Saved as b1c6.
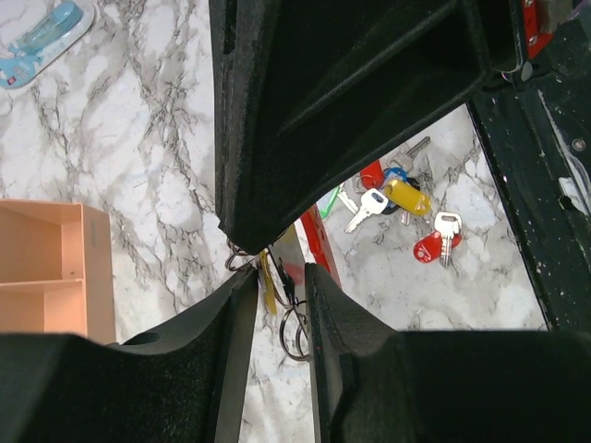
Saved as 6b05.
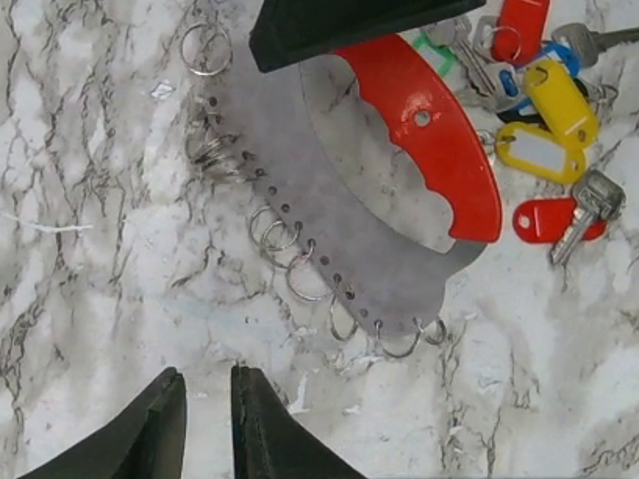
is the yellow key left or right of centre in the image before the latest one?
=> right
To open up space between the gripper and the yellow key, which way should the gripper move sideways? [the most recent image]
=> left
